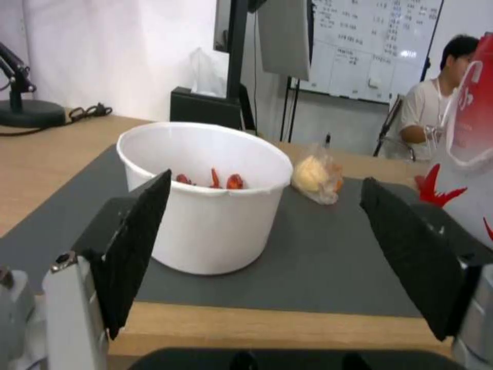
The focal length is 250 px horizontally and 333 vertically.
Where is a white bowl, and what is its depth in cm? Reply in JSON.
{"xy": [214, 230], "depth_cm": 25.8}
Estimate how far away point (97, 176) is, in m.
0.436
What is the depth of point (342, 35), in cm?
284.7
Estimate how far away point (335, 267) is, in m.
0.341
